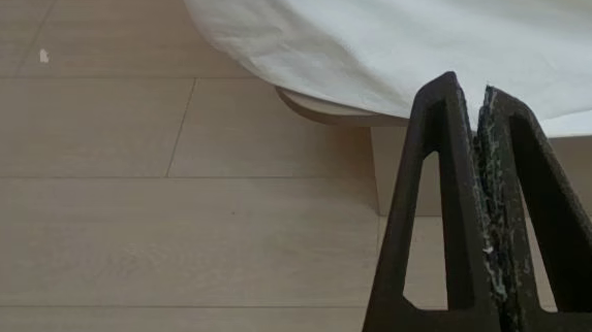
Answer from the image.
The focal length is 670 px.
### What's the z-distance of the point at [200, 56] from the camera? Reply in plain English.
112.4 centimeters.

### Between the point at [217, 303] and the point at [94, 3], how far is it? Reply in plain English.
My estimate is 64.4 centimeters.

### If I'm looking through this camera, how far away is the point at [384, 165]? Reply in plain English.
The point at [384, 165] sits about 77.9 centimeters away.

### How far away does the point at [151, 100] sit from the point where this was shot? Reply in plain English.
The point at [151, 100] sits about 108.2 centimeters away.

